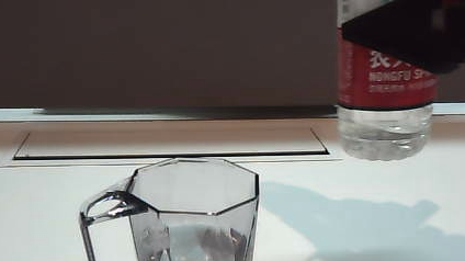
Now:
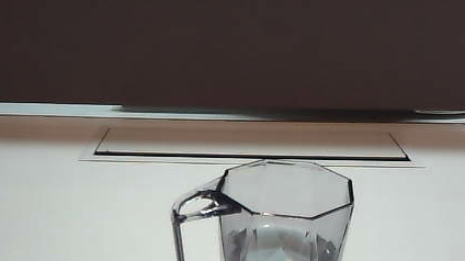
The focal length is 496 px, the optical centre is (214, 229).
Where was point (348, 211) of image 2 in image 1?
[253, 204]
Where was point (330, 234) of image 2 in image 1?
[241, 227]
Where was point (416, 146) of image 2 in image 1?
[329, 140]
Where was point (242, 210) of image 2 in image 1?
[149, 209]
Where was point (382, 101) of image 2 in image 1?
[296, 97]
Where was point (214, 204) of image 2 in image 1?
[122, 204]
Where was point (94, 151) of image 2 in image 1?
[14, 157]
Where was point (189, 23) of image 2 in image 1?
[101, 23]
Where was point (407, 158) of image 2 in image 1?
[321, 151]
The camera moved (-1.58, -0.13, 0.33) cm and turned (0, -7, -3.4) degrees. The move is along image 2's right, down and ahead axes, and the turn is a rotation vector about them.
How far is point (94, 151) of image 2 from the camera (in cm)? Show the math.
Match in image 1: (14, 157)
Lens distortion: small
Without the rotation = (14, 157) rotated by (0, 7, 3.4) degrees = (86, 150)
Parallax in x = 86 - 94 = -8 px, too small to triangulate
Estimated depth ≈ 60.8 cm
